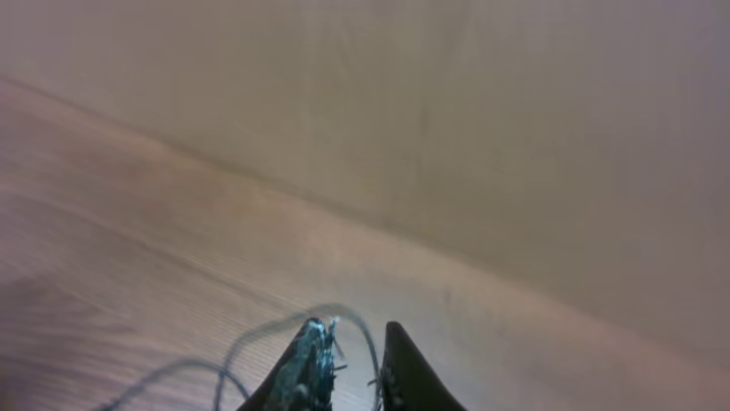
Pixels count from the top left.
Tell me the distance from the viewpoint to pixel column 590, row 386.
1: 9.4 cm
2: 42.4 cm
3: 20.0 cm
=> 2
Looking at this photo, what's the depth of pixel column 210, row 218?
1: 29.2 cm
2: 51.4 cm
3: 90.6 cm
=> 2
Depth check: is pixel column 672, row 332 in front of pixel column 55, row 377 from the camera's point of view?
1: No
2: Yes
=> 1
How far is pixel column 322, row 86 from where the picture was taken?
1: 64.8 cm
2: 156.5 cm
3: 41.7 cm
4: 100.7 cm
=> 3
